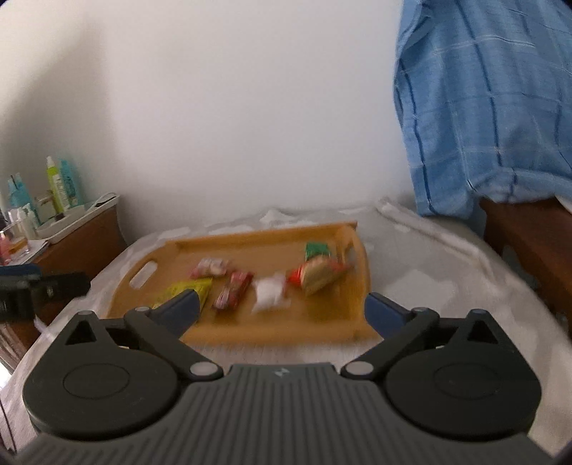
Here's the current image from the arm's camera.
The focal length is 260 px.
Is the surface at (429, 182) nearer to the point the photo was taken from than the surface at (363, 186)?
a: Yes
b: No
a: Yes
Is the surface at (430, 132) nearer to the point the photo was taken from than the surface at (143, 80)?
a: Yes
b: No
a: Yes
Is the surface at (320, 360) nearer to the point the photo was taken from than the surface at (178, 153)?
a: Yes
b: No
a: Yes
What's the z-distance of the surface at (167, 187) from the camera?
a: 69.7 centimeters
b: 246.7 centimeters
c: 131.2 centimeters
a: 69.7 centimeters
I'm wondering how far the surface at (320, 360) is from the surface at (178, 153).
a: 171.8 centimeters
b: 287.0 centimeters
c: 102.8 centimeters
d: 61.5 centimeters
d: 61.5 centimeters
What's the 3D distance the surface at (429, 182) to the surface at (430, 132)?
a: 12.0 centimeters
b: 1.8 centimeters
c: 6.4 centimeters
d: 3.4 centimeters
a: 12.0 centimeters
